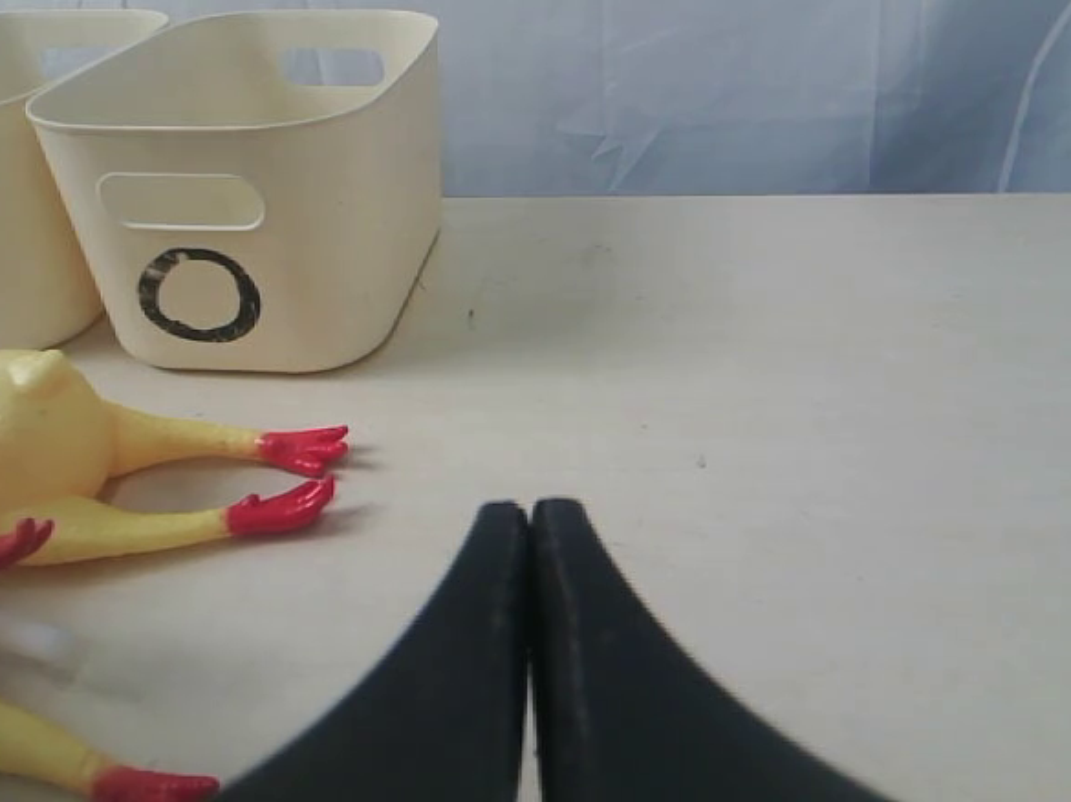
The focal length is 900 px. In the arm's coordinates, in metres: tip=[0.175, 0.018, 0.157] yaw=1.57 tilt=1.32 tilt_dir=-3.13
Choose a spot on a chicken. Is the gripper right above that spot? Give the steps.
Chicken: at (39, 444)
Spot straight below the gripper: below the image
Gap right in the image ≈ -0.196 m
Gap up in the image ≈ 0.193 m
Image right, in the arm's axes = (cos(yaw), sin(yaw)) = (cos(1.57), sin(1.57)) = (0.001, 1.000)
Image up, in the arm's axes = (-sin(yaw), cos(yaw)) = (-1.000, 0.001)
Move = gap right · image right + gap up · image up = -0.196 · (0.001, 1.000) + 0.193 · (-1.000, 0.001) = (-0.193, -0.196) m
New position = tip + move = (0.175, 0.018) + (-0.193, -0.196) = (-0.018, -0.178) m
Length of the move = √((-0.193)² + (-0.196)²) = 0.275 m
Lined up (within 0.02 m)? 0.275 ≥ 0.02, so no
